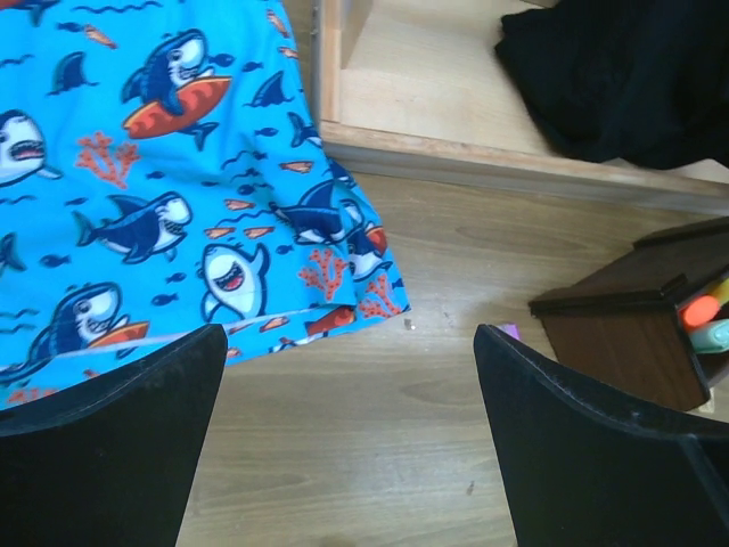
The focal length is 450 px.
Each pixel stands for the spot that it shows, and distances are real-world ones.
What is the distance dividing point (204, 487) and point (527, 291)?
331 mm

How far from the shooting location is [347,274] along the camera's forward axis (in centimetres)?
35.3

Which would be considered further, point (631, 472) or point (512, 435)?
point (512, 435)

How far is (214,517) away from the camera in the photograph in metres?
0.322

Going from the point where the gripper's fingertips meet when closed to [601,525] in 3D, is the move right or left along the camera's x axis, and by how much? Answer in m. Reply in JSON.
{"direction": "right", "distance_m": 0.044}

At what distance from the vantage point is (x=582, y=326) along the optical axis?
0.389 m

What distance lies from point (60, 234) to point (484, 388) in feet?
1.007

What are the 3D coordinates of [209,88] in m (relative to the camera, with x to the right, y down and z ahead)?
(-0.116, -0.140, 0.325)

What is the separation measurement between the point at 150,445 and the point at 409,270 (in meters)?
0.316

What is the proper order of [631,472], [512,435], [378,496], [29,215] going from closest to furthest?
[631,472] → [512,435] → [29,215] → [378,496]

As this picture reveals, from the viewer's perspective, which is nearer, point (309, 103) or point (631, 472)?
point (631, 472)

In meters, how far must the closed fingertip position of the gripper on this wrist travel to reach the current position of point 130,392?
0.072

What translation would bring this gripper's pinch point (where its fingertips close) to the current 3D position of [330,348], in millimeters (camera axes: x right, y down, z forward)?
(-24, 38, 219)

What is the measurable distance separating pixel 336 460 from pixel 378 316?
120 millimetres

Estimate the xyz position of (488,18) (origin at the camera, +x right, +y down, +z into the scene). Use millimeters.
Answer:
(127, -275, 467)

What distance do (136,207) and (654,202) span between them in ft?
1.686

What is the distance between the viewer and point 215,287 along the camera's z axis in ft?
1.124

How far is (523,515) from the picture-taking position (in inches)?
4.18

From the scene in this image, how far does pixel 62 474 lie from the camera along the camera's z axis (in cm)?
7.2

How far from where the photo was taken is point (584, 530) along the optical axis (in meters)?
0.077

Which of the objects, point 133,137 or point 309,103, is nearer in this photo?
point 133,137

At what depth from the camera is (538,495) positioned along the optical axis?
0.318ft

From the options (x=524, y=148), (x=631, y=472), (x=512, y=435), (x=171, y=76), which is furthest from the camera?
(x=524, y=148)

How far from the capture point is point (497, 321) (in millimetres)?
421

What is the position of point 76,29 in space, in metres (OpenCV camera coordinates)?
(-0.204, -0.175, 0.310)

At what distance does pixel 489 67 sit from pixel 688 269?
27.0 cm

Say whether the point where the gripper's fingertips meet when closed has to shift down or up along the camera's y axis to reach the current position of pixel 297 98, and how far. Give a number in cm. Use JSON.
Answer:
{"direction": "up", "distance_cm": 15.2}
